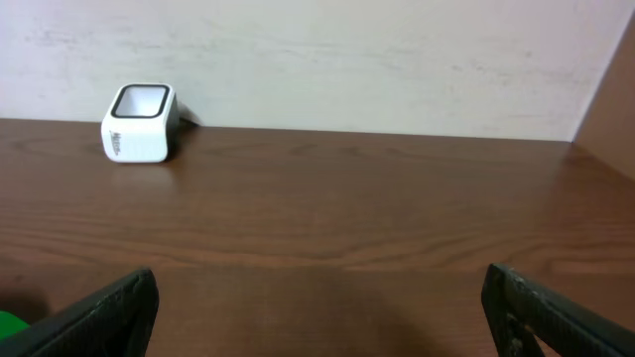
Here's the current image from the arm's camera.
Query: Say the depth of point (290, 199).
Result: Roughly 417 millimetres.
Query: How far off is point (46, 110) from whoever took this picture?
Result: Roughly 578 millimetres.
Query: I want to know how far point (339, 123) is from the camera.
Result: Roughly 600 millimetres.
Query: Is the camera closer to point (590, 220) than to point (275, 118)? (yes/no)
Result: Yes.
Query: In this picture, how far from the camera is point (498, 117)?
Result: Roughly 599 millimetres.
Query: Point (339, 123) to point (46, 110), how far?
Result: Roughly 535 millimetres.
